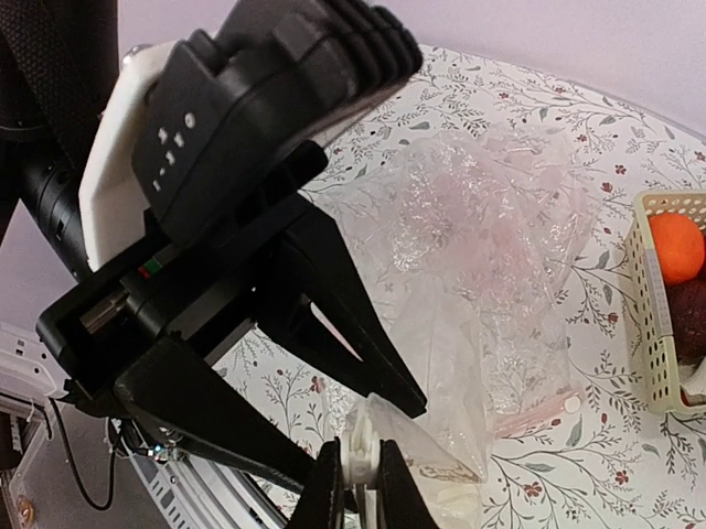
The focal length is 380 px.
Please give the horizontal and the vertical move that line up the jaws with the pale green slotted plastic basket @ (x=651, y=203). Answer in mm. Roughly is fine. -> 293 mm to the right, then 17 mm up
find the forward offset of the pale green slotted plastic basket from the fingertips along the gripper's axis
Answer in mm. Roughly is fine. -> 223 mm
